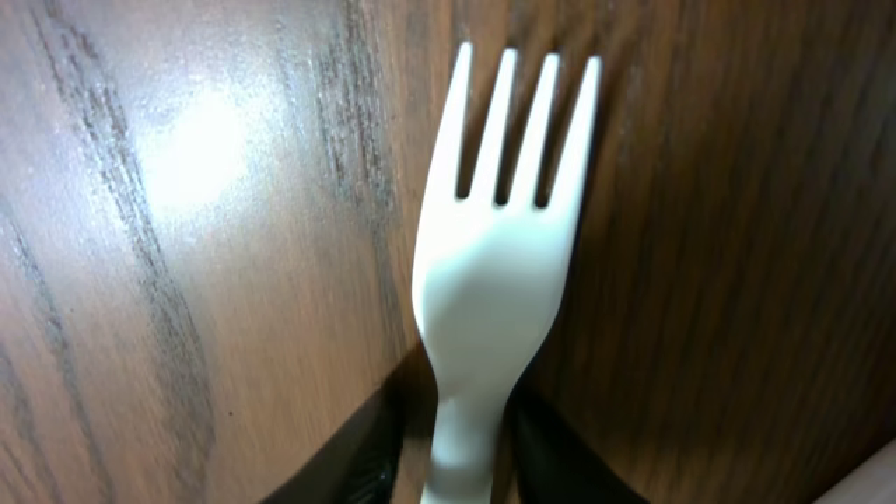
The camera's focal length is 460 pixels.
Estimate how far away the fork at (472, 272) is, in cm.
7.6
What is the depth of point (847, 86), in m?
0.068
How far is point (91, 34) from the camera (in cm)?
6.7
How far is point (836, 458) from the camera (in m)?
0.099
